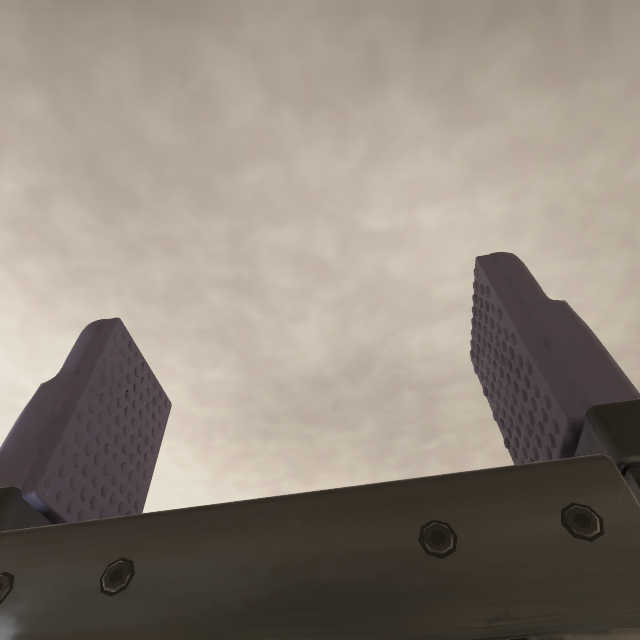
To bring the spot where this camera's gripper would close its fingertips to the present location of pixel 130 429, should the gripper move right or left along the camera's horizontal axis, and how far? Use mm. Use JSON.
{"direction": "left", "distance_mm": 45}

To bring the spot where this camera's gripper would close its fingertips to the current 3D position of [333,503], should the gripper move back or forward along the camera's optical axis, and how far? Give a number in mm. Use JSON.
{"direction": "back", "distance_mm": 67}

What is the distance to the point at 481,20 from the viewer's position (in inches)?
14.16

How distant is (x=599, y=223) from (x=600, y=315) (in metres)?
0.137

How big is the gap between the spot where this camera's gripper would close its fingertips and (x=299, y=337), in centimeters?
43.7

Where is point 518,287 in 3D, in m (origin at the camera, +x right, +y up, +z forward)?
(0.044, 0.007, 0.102)

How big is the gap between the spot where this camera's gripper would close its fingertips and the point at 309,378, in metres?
0.491

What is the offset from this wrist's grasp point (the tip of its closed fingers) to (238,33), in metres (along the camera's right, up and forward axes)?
(-0.060, 0.232, 0.228)

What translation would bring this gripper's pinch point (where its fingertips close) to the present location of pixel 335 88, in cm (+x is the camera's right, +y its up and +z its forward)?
(1.7, 20.3, 25.6)

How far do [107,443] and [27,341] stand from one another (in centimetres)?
54.3

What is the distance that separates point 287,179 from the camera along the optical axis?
0.437 meters

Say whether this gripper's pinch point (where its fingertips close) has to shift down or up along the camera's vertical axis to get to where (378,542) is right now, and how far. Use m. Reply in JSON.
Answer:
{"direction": "down", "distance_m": 0.023}

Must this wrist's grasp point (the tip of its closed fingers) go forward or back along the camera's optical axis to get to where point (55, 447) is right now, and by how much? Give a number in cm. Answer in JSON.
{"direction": "back", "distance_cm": 4.0}

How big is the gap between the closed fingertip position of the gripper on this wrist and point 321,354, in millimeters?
459

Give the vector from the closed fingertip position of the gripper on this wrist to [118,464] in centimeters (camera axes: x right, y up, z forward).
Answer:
(-4.5, -3.0, -2.0)

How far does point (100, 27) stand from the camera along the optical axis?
0.353 meters

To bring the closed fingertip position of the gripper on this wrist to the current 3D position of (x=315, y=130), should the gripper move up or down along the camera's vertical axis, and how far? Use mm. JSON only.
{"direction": "up", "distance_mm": 176}

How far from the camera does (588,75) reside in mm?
388

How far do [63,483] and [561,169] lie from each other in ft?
1.593

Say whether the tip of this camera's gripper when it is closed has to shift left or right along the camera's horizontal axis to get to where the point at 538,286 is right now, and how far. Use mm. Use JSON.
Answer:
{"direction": "right", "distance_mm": 53}
